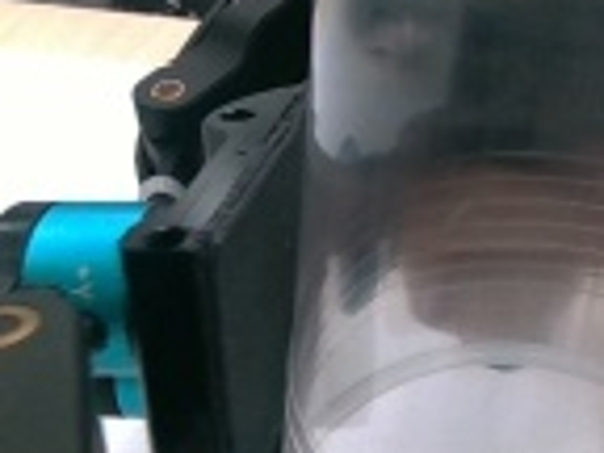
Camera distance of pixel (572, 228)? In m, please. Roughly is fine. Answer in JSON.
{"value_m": 0.07}
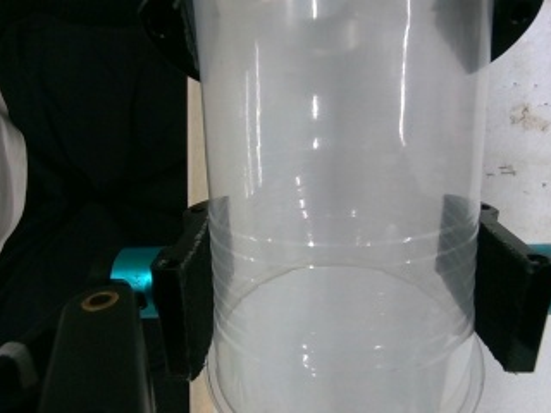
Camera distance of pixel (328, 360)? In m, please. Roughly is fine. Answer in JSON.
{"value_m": 0.07}
